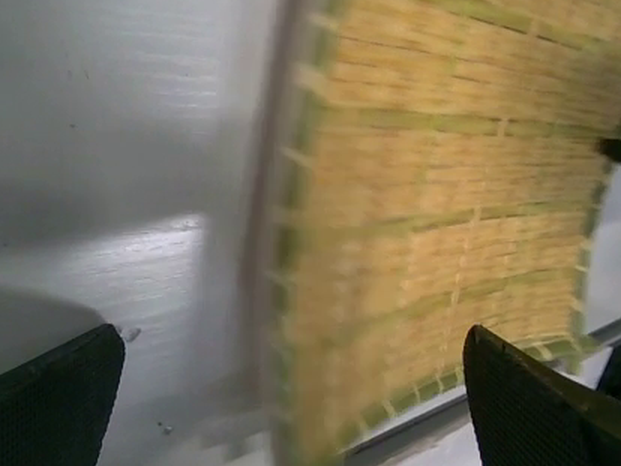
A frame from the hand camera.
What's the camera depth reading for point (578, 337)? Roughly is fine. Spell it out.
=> thirty centimetres
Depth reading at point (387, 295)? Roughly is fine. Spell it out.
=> twenty centimetres
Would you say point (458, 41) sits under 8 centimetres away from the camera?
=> no
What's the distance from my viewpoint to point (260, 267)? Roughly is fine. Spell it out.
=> sixteen centimetres
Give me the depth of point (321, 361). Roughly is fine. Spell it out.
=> nineteen centimetres
